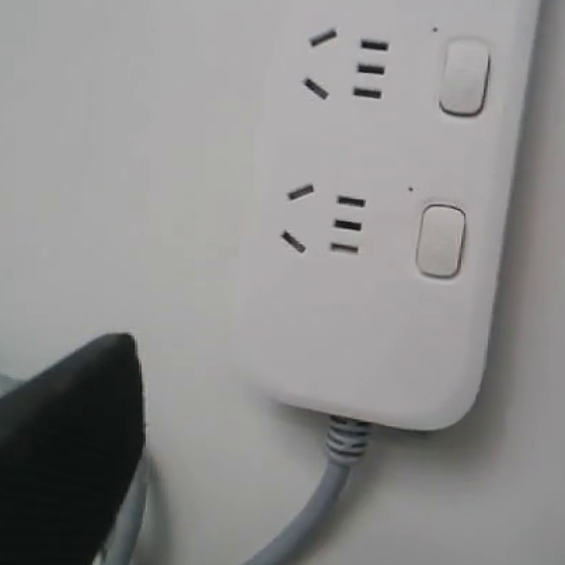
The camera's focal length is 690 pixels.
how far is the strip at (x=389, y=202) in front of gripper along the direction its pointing Roughly 6.9 cm.
